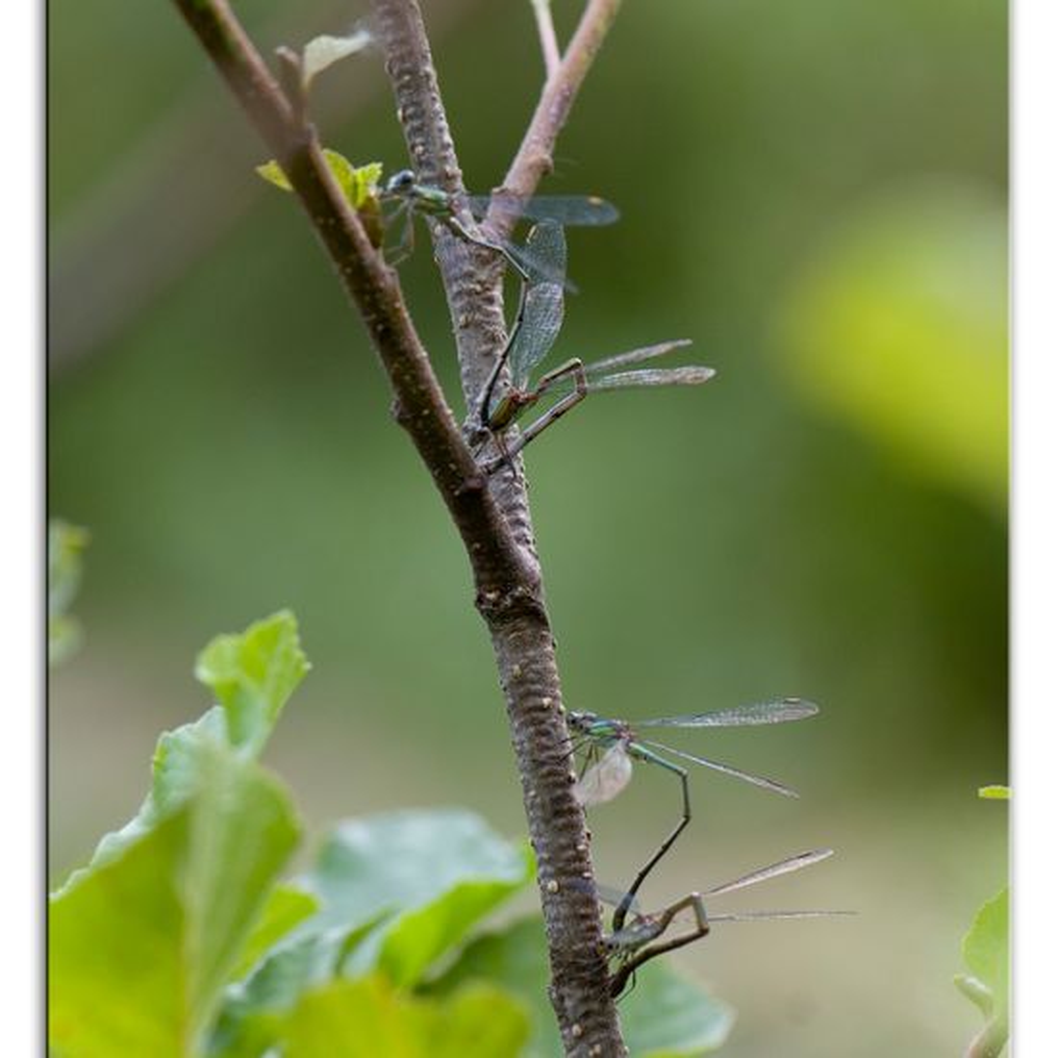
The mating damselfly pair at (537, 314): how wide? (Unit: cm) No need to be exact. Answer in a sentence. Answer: A gripper closing on the mating damselfly pair at (537, 314) needs an opening of about 4 centimetres.
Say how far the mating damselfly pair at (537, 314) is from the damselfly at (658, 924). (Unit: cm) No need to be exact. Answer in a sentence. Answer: The mating damselfly pair at (537, 314) and the damselfly at (658, 924) sit about 9 centimetres from each other.
